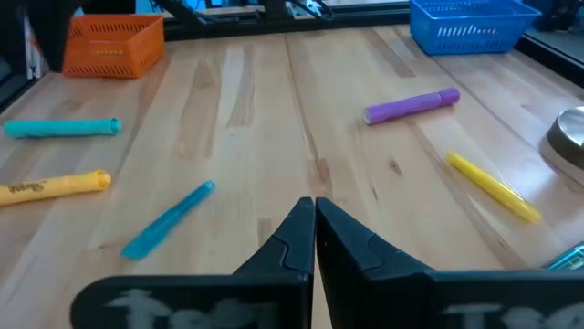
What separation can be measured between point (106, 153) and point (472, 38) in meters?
0.502

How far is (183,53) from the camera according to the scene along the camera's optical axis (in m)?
0.494

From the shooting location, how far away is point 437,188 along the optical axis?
25.5 centimetres

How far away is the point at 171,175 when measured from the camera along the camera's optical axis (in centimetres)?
27.8

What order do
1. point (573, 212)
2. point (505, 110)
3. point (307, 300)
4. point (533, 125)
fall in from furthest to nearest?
point (505, 110), point (533, 125), point (573, 212), point (307, 300)

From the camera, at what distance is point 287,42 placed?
1.679 ft

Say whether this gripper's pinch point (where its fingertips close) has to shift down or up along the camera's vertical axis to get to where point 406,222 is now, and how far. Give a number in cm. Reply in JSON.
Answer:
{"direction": "down", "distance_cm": 2.8}

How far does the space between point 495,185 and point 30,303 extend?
35.0 cm

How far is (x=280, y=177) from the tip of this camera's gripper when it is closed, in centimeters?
16.3

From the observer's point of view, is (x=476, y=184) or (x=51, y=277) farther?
(x=476, y=184)

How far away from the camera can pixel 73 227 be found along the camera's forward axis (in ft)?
0.782

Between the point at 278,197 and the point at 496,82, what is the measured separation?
1.096ft

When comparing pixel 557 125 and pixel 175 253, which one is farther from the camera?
pixel 557 125

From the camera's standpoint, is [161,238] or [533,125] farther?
[533,125]

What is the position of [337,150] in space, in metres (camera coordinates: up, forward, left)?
(0.012, 0.297, -0.047)

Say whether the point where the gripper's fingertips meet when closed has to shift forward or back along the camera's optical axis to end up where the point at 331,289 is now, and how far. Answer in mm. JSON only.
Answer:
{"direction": "back", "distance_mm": 26}

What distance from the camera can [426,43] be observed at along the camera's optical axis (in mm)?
445

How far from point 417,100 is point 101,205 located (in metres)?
0.330

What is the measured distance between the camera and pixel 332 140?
1.011ft

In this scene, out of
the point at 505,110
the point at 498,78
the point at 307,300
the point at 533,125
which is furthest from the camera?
the point at 498,78

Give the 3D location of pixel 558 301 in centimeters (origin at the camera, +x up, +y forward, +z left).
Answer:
(-1.7, 3.6, -3.3)

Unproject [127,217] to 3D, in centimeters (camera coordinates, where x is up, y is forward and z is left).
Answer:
(-4.6, 24.4, 13.4)

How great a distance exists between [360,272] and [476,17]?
0.477 metres

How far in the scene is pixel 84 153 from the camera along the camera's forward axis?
307 millimetres

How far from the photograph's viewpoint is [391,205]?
0.244 meters

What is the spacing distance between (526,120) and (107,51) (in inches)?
20.56

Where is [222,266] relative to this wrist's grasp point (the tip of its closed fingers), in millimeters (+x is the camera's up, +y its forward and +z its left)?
(-55, 100, 58)
